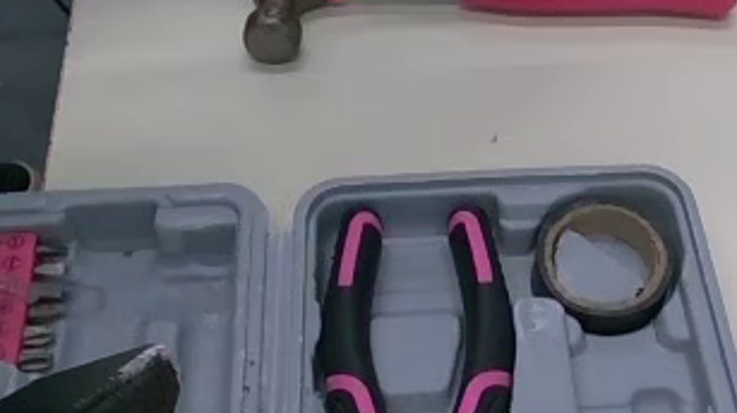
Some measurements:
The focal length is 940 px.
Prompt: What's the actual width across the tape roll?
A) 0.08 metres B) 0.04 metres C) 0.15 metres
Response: B

